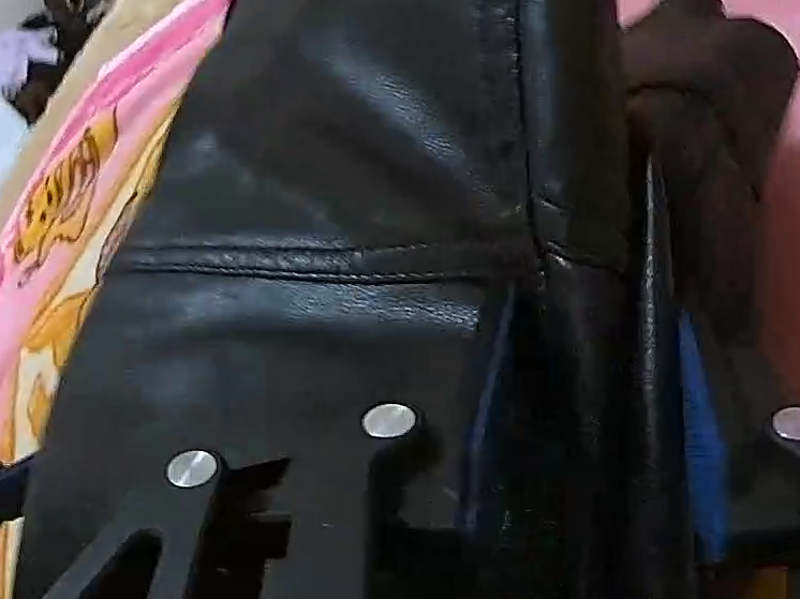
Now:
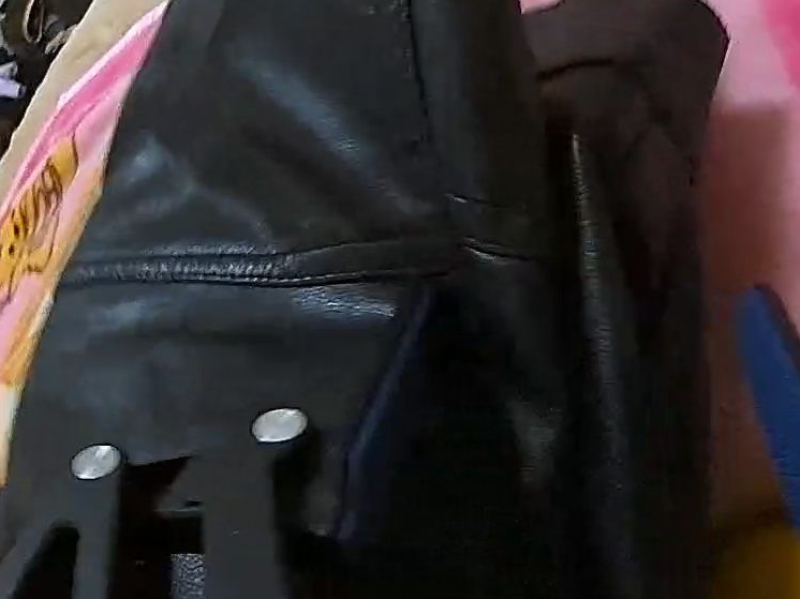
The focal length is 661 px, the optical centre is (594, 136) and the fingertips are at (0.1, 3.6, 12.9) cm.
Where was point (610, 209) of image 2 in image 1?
[672, 229]
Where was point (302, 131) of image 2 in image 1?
[389, 128]
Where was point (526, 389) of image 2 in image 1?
[588, 394]
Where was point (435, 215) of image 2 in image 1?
[521, 220]
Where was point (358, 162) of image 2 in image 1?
[448, 163]
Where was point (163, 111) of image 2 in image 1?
[229, 96]
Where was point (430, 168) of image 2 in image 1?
[520, 174]
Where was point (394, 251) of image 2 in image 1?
[476, 253]
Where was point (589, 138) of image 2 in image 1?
[660, 159]
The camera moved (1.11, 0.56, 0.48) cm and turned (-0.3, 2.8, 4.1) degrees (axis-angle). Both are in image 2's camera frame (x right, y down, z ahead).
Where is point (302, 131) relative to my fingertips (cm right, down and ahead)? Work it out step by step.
Match in image 1: (389, 128)
Lens distortion: too large to triangulate
Depth ~ 14.1 cm
Right of the camera ~ -6.7 cm
Down from the camera ~ -0.1 cm
From the fingertips = (right, down, depth) - fingertips = (-6.7, -0.1, 14.1) - (0.1, 3.6, 12.9) = (-6.8, -3.7, 1.2) cm
Between the fingers? no
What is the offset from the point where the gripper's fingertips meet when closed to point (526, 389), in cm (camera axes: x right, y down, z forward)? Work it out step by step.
Match in image 1: (588, 394)
Lens distortion: too large to triangulate
Depth ~ 11.3 cm
Right of the camera ~ -1.2 cm
Down from the camera ~ 4.6 cm
From the fingertips = (right, down, depth) - fingertips = (-1.2, 4.6, 11.3) - (0.1, 3.6, 12.9) = (-1.3, 1.0, -1.6) cm
Between the fingers? yes
